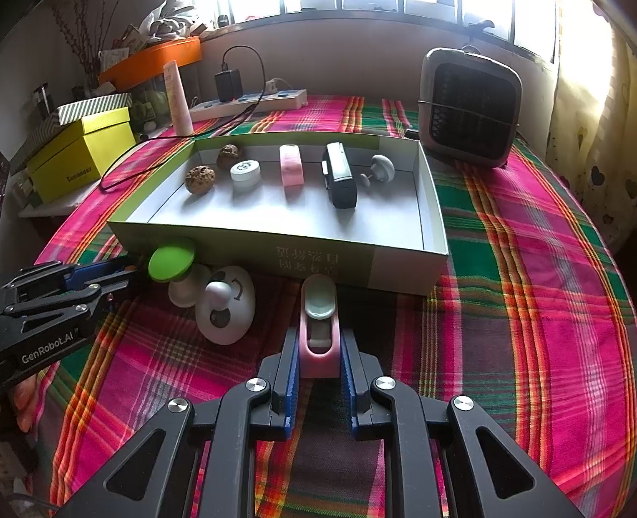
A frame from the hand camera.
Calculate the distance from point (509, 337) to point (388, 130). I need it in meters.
0.301 m
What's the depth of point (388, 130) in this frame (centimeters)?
31.7 cm
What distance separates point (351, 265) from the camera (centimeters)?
13.3 cm
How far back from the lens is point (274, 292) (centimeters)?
14.9 cm
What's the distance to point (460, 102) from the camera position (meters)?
0.204 m
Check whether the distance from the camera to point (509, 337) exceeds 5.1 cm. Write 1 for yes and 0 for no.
1
